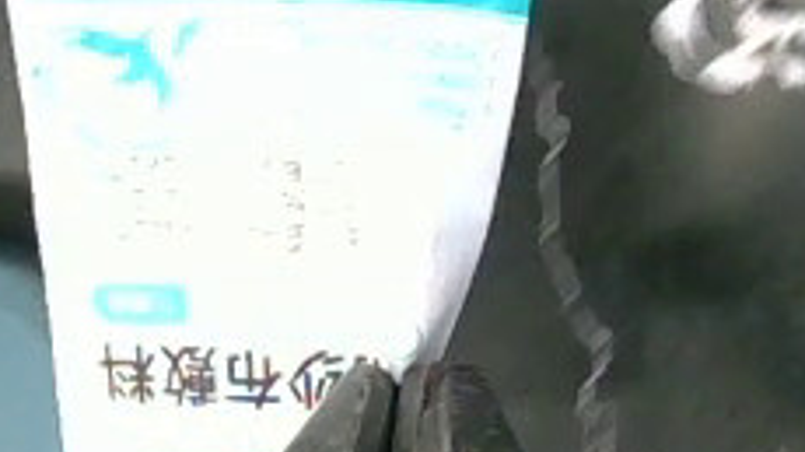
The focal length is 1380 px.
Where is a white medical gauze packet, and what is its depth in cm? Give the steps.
Position in the image: (267, 99)
Opposite edges: (44, 256), (486, 217)
Size in pixels = √((486 - 44)² + (256 - 217)²) = 444 px
True size ≈ 5.1 cm
Distance from the camera = focal length × true size / size in pixels = 1380 × 5.1 / 444 = 15.9 cm
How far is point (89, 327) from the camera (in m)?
0.159
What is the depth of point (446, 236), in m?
0.148
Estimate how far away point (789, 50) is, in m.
0.196
